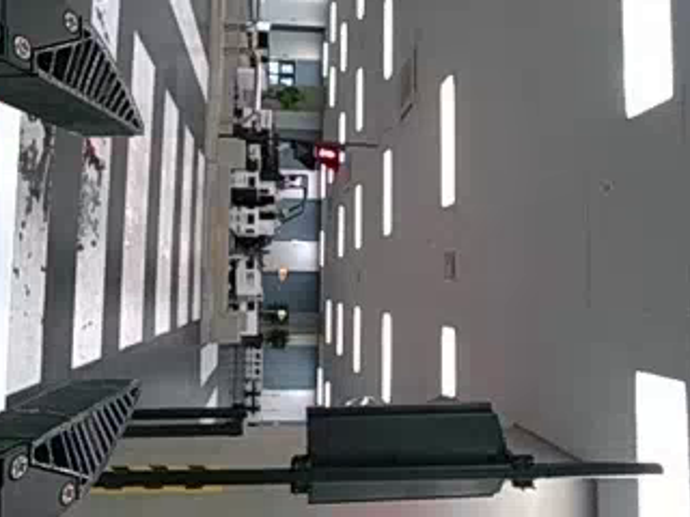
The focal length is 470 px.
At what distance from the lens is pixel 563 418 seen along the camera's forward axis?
2.659 metres

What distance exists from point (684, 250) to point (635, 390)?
660 mm

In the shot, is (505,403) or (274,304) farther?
(274,304)

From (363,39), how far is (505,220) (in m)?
6.222

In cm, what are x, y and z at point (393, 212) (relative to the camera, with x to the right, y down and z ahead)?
(62.0, -61.0, 621.0)

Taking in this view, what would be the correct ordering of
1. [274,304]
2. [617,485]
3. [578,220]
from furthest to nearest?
[274,304]
[578,220]
[617,485]

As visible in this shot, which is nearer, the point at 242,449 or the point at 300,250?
the point at 242,449

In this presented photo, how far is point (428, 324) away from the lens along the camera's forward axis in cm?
484.8

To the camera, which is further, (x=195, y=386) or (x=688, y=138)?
(x=195, y=386)

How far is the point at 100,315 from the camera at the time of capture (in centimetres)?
251.3

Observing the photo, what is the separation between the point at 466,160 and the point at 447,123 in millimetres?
616

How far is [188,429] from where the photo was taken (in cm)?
213.4

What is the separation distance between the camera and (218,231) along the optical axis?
6446 millimetres

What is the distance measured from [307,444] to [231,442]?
891 mm

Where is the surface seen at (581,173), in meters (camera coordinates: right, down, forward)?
(1.244, -0.453, 2.570)

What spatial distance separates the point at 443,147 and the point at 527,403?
248.8cm

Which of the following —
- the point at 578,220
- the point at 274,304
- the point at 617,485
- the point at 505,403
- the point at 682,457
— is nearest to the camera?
the point at 682,457

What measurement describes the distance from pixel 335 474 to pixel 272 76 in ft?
31.705

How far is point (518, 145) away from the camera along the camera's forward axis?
3.183 metres

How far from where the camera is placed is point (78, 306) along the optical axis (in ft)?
7.332

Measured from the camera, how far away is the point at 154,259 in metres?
3.625

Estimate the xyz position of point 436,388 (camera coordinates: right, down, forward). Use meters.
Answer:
(0.869, 1.258, 4.579)

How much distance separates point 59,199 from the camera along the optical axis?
2.011m
